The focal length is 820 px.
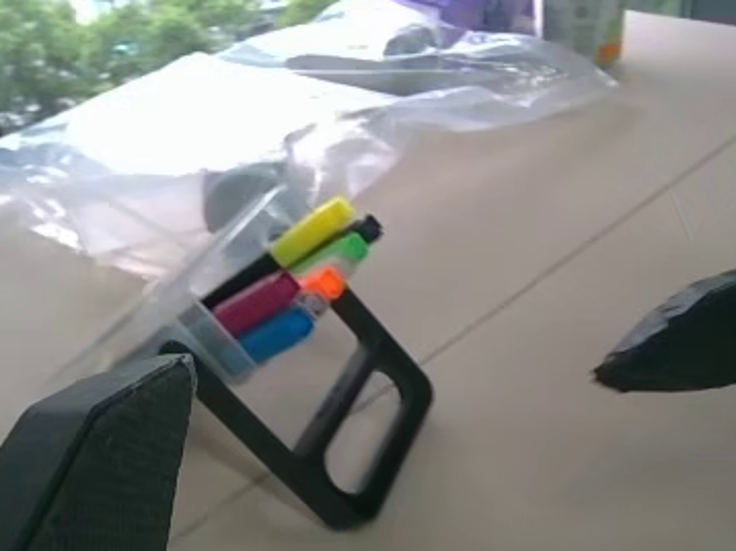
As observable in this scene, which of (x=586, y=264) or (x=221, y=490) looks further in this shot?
(x=586, y=264)

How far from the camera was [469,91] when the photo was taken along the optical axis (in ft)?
1.706

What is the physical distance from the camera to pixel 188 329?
0.845ft

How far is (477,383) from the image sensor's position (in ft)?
1.123

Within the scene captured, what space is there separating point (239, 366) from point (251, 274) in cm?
3.3

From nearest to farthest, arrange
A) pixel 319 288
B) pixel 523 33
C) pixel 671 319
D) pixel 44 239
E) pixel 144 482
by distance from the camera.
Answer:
pixel 144 482, pixel 671 319, pixel 319 288, pixel 44 239, pixel 523 33

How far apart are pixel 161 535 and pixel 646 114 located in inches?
20.98

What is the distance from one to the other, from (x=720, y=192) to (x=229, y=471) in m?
0.311

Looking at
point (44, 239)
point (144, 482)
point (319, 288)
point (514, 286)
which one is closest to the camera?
point (144, 482)

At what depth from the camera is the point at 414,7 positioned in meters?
0.611

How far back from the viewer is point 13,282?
1.535ft

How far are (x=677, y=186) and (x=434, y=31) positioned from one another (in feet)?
0.684

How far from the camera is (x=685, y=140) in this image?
509 millimetres

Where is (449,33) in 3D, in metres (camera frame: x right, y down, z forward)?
(0.057, -0.168, 0.577)

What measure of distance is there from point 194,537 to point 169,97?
33.2cm

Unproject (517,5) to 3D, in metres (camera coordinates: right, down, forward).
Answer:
(0.115, -0.206, 0.631)

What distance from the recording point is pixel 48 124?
521 millimetres

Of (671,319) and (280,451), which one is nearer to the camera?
(671,319)

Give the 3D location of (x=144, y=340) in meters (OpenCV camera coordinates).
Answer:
(-0.075, 0.022, 0.278)

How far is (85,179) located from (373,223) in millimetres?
240

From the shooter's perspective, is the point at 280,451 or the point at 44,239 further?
the point at 44,239

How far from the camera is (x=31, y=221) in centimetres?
52.3

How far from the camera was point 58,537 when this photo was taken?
0.209 feet
